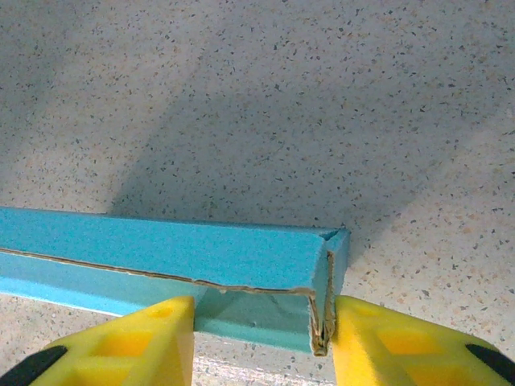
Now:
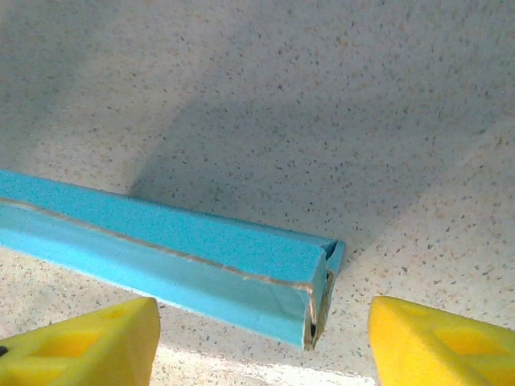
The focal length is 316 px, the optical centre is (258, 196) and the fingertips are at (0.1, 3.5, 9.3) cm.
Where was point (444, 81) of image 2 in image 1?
[467, 74]
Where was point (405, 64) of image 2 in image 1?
[419, 55]
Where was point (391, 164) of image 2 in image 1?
[406, 172]
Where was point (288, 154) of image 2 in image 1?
[288, 163]
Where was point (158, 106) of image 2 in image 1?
[144, 113]
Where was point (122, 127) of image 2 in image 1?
[106, 137]
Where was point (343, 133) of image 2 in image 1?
[350, 138]
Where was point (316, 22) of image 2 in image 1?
[315, 11]
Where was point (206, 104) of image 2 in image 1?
[196, 110]
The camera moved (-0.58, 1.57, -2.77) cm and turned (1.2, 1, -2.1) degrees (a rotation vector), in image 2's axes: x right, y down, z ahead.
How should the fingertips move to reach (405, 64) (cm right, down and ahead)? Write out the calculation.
Same point in image 1: (419, 55)
Lens distortion: small
Corrected for the turn = (419, 55) rotated by (-1.2, -1, 2.1) degrees = (416, 70)
Parallax in x = 416 − 405 = 11 px
Pixels from centre = 416 − 258 = 158 px
Depth = (focal length × move right − pixels from centre × move ahead) / parallax = (316 × (-0.58) − 158 × (-2.77)) / 11 = (-183.28 − (-437.66)) / 11 = 254.38 / 11 = 23.1 cm
Right of the camera ≈ 10.9 cm
Down from the camera ≈ -9.8 cm
Offset = (right, down, depth) − fingertips = (10.9, -9.8, 23.1) − (0.1, 3.5, 9.3) = (10.8, -13.3, 13.8) cm
Between the fingers? no
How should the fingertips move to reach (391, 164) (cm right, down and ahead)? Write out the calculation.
Same point in image 1: (406, 172)
Lens distortion: small
Corrected for the turn = (406, 172) rotated by (-1.2, -1, 2.1) degrees = (400, 184)
Parallax in y = 184 − 164 = 20 px
Pixels from centre = 184 − 196 = -12 px
Depth = (focal length × move down − pixels from centre × move ahead) / parallax = (316 × 1.57 − (-12) × (-2.77)) / 20 = (496.12 − 33.24) / 20 = 462.88 / 20 = 23.1 cm
Right of the camera = (x − centre x) × depth / focal length = (391 − 258) × 23.1 / 316 = 9.7 cm
Down from the camera = (y − centre y) × depth / focal length = (164 − 196) × 23.1 / 316 = -2.3 cm
Offset = (right, down, depth) − fingertips = (9.7, -2.3, 23.1) − (0.1, 3.5, 9.3) = (9.6, -5.8, 13.8) cm
Between the fingers? no
